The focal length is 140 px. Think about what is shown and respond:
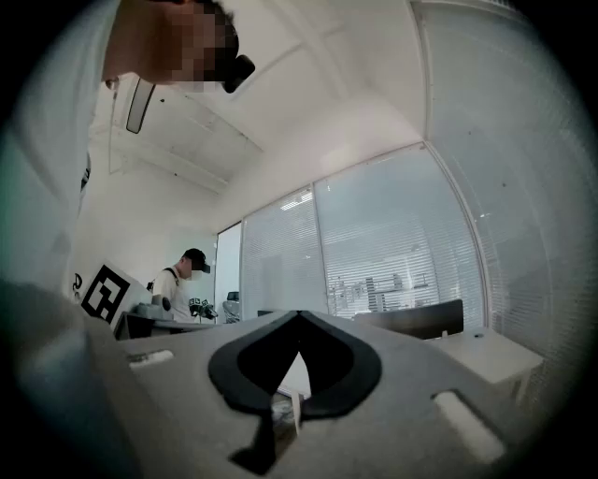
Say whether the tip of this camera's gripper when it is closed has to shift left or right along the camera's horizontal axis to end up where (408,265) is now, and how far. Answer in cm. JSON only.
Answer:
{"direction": "right", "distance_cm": 76.5}

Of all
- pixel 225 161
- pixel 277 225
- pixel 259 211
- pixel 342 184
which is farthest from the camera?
pixel 225 161

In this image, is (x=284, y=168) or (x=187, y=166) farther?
(x=187, y=166)

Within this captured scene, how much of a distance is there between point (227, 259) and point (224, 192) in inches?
56.21

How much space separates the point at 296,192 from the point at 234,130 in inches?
61.60

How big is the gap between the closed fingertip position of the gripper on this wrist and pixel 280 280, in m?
1.371

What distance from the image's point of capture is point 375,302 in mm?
911

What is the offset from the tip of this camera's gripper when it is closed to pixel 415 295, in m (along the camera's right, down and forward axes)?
(0.789, 0.333, 0.661)

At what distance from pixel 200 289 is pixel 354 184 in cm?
267.3

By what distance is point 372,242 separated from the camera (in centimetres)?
101.8

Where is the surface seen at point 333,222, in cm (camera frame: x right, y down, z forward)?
(29.2, -14.5, 123.8)

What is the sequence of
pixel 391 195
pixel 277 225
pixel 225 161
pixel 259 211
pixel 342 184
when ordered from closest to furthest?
pixel 391 195 → pixel 342 184 → pixel 277 225 → pixel 259 211 → pixel 225 161

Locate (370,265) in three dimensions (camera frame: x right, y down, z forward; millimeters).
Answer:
(527, 201, 991)

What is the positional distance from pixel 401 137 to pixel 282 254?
1687 mm

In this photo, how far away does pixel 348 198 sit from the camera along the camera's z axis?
1201 millimetres

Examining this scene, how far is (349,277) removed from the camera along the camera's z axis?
1.056 metres

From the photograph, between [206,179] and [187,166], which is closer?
[187,166]

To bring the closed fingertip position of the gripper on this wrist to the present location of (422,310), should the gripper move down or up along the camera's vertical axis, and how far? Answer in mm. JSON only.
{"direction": "down", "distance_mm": 419}

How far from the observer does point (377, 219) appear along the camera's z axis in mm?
1028

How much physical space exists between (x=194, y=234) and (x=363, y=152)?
9.226 ft

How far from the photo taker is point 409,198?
2.995 feet

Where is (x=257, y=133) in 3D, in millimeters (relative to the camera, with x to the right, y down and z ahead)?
(-688, -1685, 1909)

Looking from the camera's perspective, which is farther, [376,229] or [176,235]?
[176,235]

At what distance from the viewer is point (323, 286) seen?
115.4 centimetres

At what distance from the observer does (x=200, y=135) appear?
1.685 m

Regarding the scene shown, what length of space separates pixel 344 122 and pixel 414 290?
1.906 meters

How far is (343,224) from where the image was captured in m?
1.180
